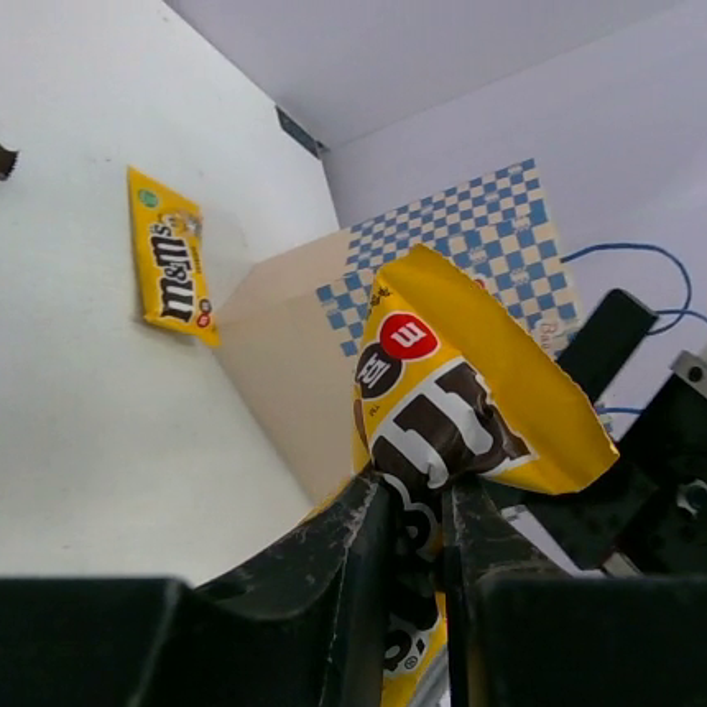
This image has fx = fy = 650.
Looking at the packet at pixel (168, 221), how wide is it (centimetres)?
5 centimeters
